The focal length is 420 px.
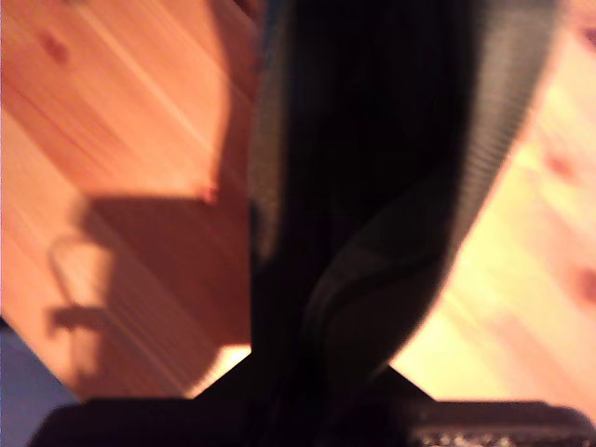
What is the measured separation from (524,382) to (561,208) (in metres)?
0.152

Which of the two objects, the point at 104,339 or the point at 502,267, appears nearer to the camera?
the point at 104,339

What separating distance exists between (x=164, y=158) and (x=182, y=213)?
1.74 inches

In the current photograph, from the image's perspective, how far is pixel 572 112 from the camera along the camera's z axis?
391 mm

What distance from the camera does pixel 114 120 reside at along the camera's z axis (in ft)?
1.037

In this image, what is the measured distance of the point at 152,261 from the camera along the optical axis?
304mm

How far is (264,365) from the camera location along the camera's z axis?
0.090 meters

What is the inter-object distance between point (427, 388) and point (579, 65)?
0.331m

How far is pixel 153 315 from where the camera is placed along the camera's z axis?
0.981ft

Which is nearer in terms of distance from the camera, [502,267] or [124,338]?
[124,338]

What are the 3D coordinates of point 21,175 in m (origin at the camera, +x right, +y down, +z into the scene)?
(-0.198, -0.034, 0.300)

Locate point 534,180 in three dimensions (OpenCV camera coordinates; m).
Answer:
(0.201, -0.038, 0.373)

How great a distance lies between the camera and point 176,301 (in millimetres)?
303

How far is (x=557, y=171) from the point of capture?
14.88 inches

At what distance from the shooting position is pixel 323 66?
291 millimetres

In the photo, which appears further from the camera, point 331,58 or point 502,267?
point 502,267

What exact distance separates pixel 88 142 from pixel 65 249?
0.259 feet
